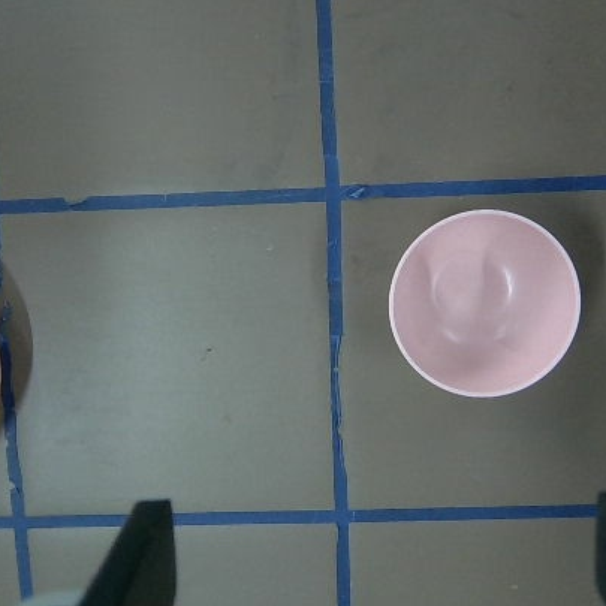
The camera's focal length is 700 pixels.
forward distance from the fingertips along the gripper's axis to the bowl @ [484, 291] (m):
0.326
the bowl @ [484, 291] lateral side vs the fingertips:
right
